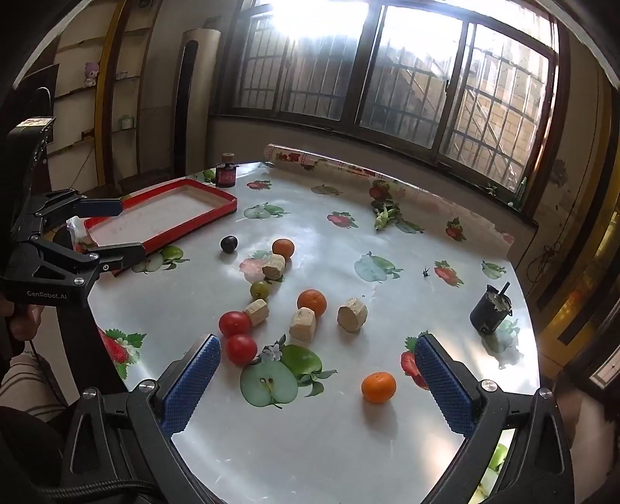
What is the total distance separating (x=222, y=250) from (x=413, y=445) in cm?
38.0

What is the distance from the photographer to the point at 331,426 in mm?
190

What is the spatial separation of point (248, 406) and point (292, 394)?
0.046 meters

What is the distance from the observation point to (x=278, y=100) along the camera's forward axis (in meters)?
1.582

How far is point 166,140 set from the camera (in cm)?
170.8

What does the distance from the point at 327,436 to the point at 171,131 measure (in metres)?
2.365

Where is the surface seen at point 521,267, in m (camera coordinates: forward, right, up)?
(1.092, 1.295, -0.004)

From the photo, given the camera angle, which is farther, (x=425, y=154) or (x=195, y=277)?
(x=425, y=154)

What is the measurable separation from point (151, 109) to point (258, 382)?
243.5 cm

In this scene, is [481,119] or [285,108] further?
[285,108]

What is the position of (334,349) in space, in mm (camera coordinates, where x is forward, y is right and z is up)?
(265, 21, -95)

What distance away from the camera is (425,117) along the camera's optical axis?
4.045 ft

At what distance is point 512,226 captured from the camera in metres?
1.036

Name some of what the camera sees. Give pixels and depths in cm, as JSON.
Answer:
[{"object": "table", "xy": [310, 458], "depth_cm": 16.1}, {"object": "dark plum", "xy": [229, 244], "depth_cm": 35.9}, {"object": "shallow red-rimmed tray", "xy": [163, 211], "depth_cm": 43.0}]

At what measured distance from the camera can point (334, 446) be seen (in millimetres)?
173

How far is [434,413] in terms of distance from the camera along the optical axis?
8.14 inches

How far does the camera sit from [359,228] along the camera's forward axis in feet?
1.722

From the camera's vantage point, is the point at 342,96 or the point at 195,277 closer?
the point at 195,277
